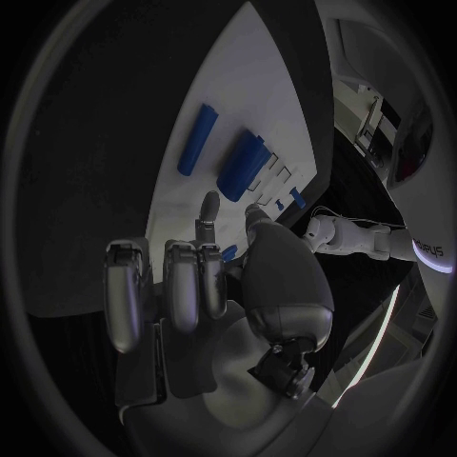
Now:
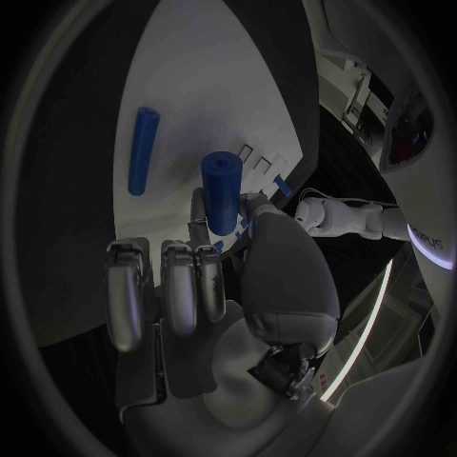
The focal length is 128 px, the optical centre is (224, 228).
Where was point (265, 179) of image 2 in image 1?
[282, 189]
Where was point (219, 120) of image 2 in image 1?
[255, 128]
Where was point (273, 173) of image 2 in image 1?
[290, 185]
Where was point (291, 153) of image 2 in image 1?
[307, 169]
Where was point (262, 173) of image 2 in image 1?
[282, 182]
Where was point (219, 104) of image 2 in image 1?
[257, 115]
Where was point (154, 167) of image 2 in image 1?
[201, 155]
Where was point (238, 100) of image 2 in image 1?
[271, 115]
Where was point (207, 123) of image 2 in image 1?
[246, 129]
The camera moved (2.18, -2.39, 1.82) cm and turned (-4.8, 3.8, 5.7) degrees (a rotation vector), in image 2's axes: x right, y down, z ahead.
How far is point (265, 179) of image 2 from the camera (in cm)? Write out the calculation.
Match in image 1: (282, 189)
Lens distortion: too large to triangulate
Depth: about 23.9 cm
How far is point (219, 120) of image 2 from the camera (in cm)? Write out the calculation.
Match in image 1: (255, 128)
Lens distortion: too large to triangulate
Depth: about 10.2 cm
